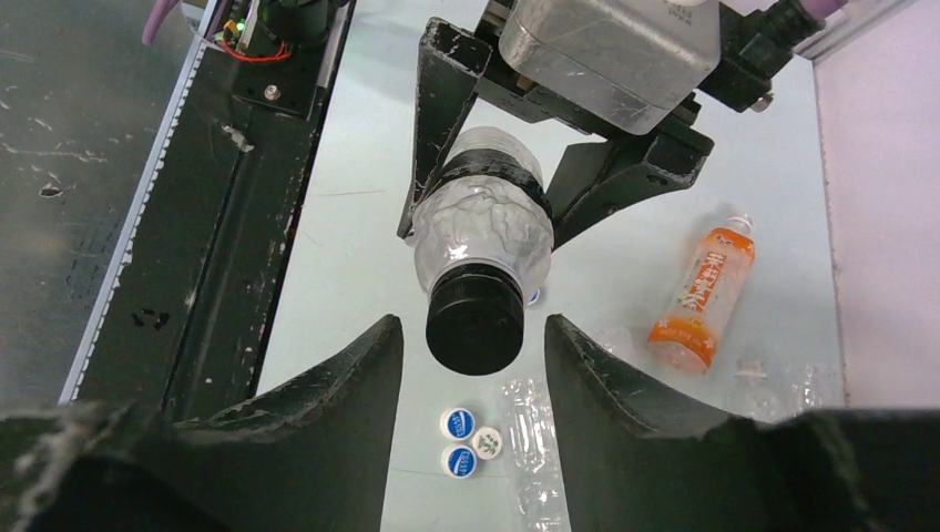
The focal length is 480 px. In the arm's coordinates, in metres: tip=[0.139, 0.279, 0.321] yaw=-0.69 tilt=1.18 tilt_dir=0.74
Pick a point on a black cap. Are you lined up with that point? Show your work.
Black cap: pixel (474, 310)
Where the gripper would land if lowered straight down: (471, 323)
Offset right in the picture ≈ -0.003 m
Offset up in the picture ≈ 0.002 m
Picture right, in the arm's axes = (cos(yaw), sin(yaw)) = (cos(-0.69), sin(-0.69)) = (0.771, -0.637)
Picture up, in the arm's axes = (-sin(yaw), cos(yaw)) = (0.637, 0.771)
Move = offset right × picture right + offset up × picture up = -0.003 × (0.771, -0.637) + 0.002 × (0.637, 0.771) = (-0.001, 0.003) m
New position = tip + move = (0.139, 0.279) + (-0.001, 0.003) = (0.138, 0.282) m
Distance to move = √((-0.001)² + 0.003²) = 0.003 m
Lined up (within 0.02 m)? 0.003 < 0.02, so yes
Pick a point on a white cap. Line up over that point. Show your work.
White cap: pixel (458, 459)
Where the gripper would land if lowered straight down: (471, 323)
Offset right in the picture ≈ 0.085 m, ignoring height (the point only appears left of the landing spot because of the viewpoint)
Offset up in the picture ≈ -0.073 m
Picture right, in the arm's axes = (cos(yaw), sin(yaw)) = (cos(-0.69), sin(-0.69)) = (0.771, -0.637)
Picture up, in the arm's axes = (-sin(yaw), cos(yaw)) = (0.637, 0.771)
Move = offset right × picture right + offset up × picture up = 0.085 × (0.771, -0.637) + (-0.073) × (0.637, 0.771) = (0.019, -0.110) m
New position = tip + move = (0.139, 0.279) + (0.019, -0.110) = (0.158, 0.169) m
Distance to move = √(0.019² + (-0.110)²) = 0.112 m
Already lined up (within 0.02 m)? 0.112 ≥ 0.02, so no
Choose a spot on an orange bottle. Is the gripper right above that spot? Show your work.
Orange bottle: pixel (683, 343)
Where the gripper would land if lowered straight down: (471, 323)
Offset right in the picture ≈ 0.310 m
Offset up in the picture ≈ 0.033 m, ignoring height (the point only appears below the landing spot because of the viewpoint)
Picture right, in the arm's axes = (cos(yaw), sin(yaw)) = (cos(-0.69), sin(-0.69)) = (0.771, -0.637)
Picture up, in the arm's axes = (-sin(yaw), cos(yaw)) = (0.637, 0.771)
Move = offset right × picture right + offset up × picture up = 0.310 × (0.771, -0.637) + 0.033 × (0.637, 0.771) = (0.260, -0.172) m
New position = tip + move = (0.139, 0.279) + (0.260, -0.172) = (0.399, 0.107) m
Distance to move = √(0.260² + (-0.172)²) = 0.312 m
Lined up (within 0.02 m)? 0.312 ≥ 0.02, so no
